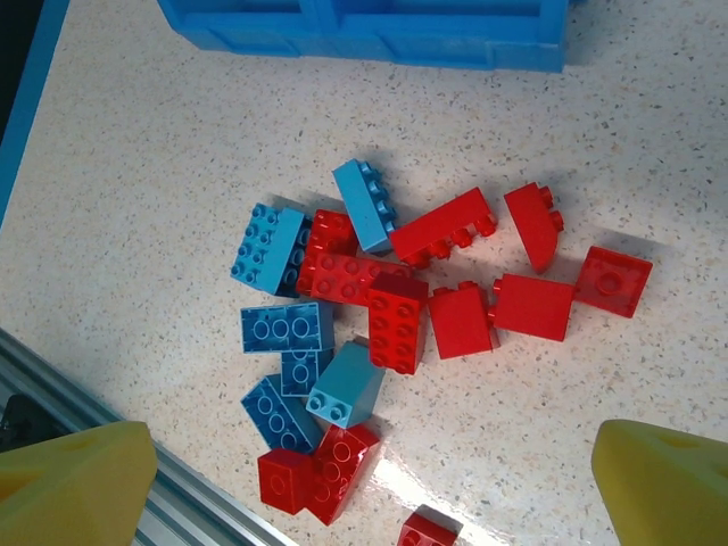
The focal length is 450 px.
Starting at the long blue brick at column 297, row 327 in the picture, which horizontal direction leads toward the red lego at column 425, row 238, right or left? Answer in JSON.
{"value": "right"}
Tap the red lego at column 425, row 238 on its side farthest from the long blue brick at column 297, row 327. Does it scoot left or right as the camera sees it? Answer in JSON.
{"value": "left"}
